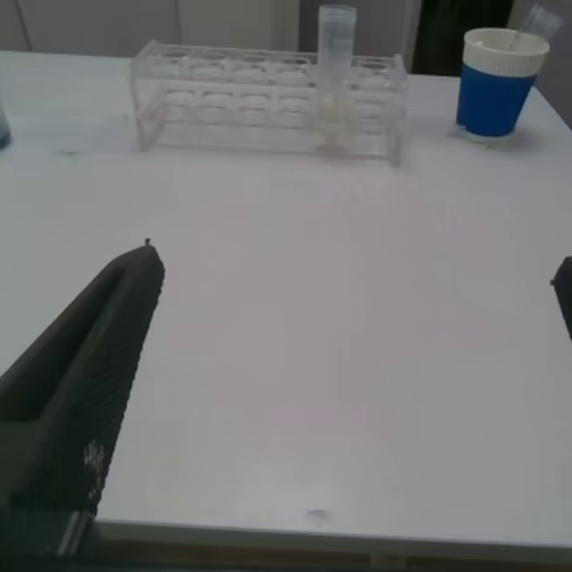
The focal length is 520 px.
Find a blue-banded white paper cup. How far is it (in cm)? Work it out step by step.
Position in the image: (504, 53)
Edge pixels: (462, 81), (530, 88)
Span in the image = sqrt((530 - 462)^2 + (88 - 81)^2) = 68 px
Actual span ≈ 6.3 cm
Distance = focal length * actual span / span in the image = 520 * 6.3 / 68 = 48.2 cm
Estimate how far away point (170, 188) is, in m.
0.428
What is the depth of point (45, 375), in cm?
8.0
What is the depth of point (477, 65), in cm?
47.3
